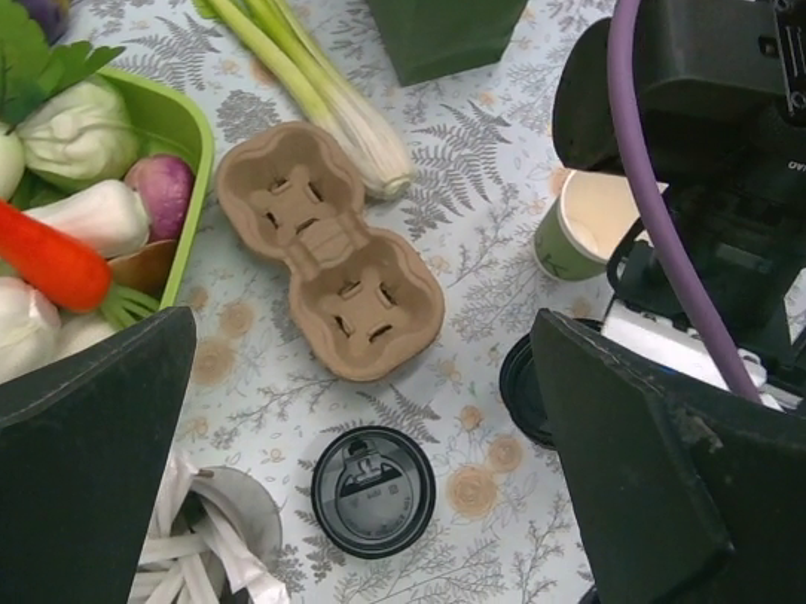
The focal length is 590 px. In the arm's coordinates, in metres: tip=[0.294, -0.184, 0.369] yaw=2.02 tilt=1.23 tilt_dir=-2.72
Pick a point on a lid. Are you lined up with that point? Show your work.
Lid: at (372, 484)
Going straight down, the gripper lands at: (335, 422)
Offset right in the picture ≈ 0.029 m
Offset up in the picture ≈ -0.046 m
Picture right, in the arm's axes = (cos(yaw), sin(yaw)) = (cos(2.02), sin(2.02)) = (-0.434, 0.901)
Picture up, in the arm's axes = (-sin(yaw), cos(yaw)) = (-0.901, -0.434)
Move = offset right × picture right + offset up × picture up = 0.029 × (-0.434, 0.901) + (-0.046) × (-0.901, -0.434) = (0.029, 0.046) m
Target = tip + move = (0.294, -0.184) + (0.029, 0.046) = (0.323, -0.138) m
Distance to move = √(0.029² + 0.046²) = 0.054 m
Lined up (within 0.02 m)? 0.054 ≥ 0.02, so no
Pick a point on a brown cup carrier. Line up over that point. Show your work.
Brown cup carrier: at (366, 299)
Going straight down, the gripper lands at: (335, 422)
Offset right in the picture ≈ 0.023 m
Offset up in the picture ≈ 0.096 m
Picture right, in the arm's axes = (cos(yaw), sin(yaw)) = (cos(2.02), sin(2.02)) = (-0.434, 0.901)
Picture up, in the arm's axes = (-sin(yaw), cos(yaw)) = (-0.901, -0.434)
Move = offset right × picture right + offset up × picture up = 0.023 × (-0.434, 0.901) + 0.096 × (-0.901, -0.434) = (-0.096, -0.021) m
Target = tip + move = (0.294, -0.184) + (-0.096, -0.021) = (0.198, -0.205) m
Distance to move = √((-0.096)² + (-0.021)²) = 0.098 m
Already lined up (within 0.02 m)? 0.098 ≥ 0.02, so no
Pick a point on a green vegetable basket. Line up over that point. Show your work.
Green vegetable basket: at (170, 124)
Going straight down, the gripper lands at: (335, 422)
Offset right in the picture ≈ -0.150 m
Offset up in the picture ≈ 0.242 m
Picture right, in the arm's axes = (cos(yaw), sin(yaw)) = (cos(2.02), sin(2.02)) = (-0.434, 0.901)
Picture up, in the arm's axes = (-sin(yaw), cos(yaw)) = (-0.901, -0.434)
Move = offset right × picture right + offset up × picture up = -0.150 × (-0.434, 0.901) + 0.242 × (-0.901, -0.434) = (-0.153, -0.240) m
Target = tip + move = (0.294, -0.184) + (-0.153, -0.240) = (0.141, -0.424) m
Distance to move = √((-0.153)² + (-0.240)²) = 0.285 m
Already lined up (within 0.02 m)? 0.285 ≥ 0.02, so no
